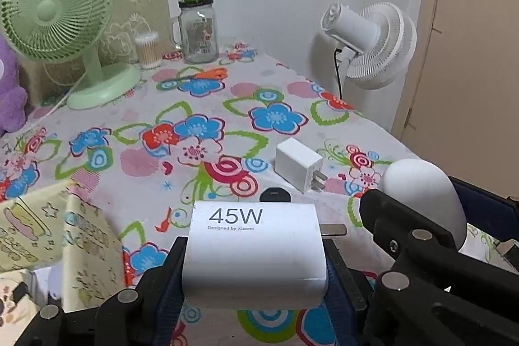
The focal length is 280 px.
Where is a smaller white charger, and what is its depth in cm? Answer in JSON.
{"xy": [298, 164], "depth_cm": 27.1}
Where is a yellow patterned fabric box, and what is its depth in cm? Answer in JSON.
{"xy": [44, 227], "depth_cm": 18.1}
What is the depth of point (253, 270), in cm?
9.8
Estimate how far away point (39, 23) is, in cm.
28.2
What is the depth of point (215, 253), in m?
0.102
